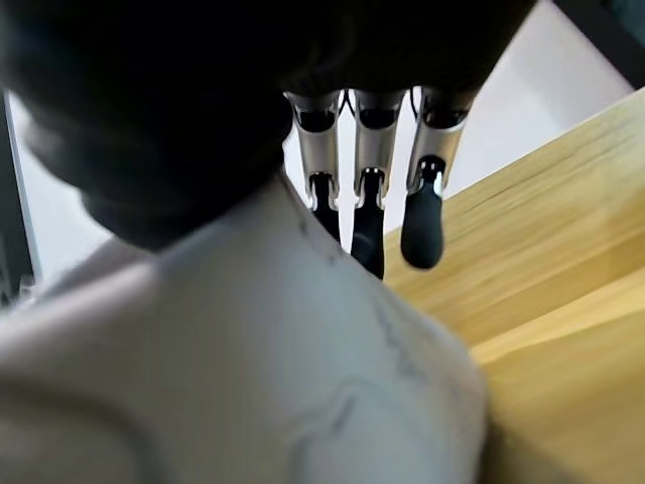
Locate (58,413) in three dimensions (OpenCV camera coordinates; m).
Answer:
(-0.035, 0.022, 0.044)

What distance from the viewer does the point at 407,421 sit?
0.075 m

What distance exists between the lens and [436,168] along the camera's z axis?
0.128 metres

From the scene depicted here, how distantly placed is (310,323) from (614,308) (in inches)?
5.83

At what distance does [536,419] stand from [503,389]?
1.7 cm

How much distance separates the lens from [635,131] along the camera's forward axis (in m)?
0.153

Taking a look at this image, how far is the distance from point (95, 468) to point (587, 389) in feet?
0.494

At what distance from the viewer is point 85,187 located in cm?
5.6

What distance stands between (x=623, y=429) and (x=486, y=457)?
0.169 feet

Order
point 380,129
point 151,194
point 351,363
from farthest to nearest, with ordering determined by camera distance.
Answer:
point 380,129
point 351,363
point 151,194

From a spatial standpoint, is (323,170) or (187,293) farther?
(323,170)

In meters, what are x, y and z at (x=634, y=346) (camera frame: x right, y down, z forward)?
(0.121, 0.033, 0.116)

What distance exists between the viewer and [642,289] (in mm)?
133

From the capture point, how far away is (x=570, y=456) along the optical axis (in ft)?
0.347

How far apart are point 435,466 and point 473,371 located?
2.47 inches

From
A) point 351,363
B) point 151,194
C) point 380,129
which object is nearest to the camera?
point 151,194

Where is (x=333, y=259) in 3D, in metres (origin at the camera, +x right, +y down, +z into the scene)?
(0.005, 0.000, 0.070)

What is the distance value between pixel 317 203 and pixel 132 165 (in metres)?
0.103

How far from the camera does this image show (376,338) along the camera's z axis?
7.9 cm

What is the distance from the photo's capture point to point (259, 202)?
2.50 inches

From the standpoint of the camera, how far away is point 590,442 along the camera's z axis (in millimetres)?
105
